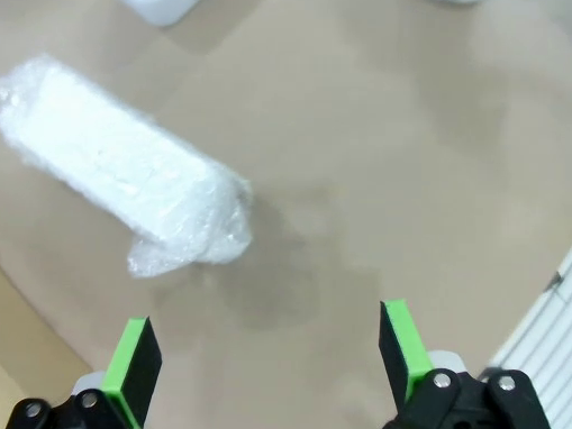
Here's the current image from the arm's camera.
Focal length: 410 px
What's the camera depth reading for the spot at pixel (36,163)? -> It's 216 millimetres away.
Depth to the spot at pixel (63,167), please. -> Somewhere near 208 millimetres.
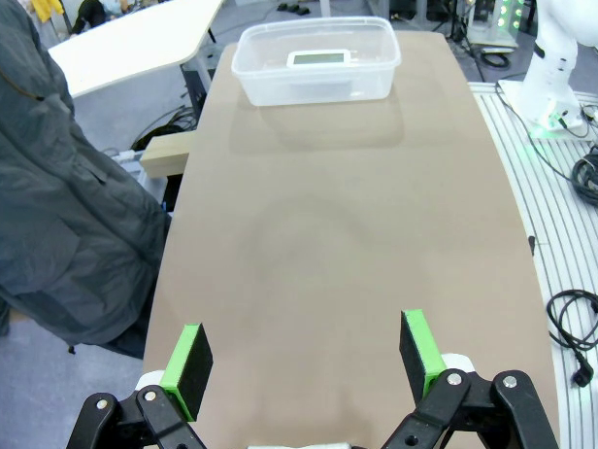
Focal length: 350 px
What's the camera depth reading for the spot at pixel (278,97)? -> It's 685 millimetres away.
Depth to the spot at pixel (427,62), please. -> Somewhere near 739 millimetres.
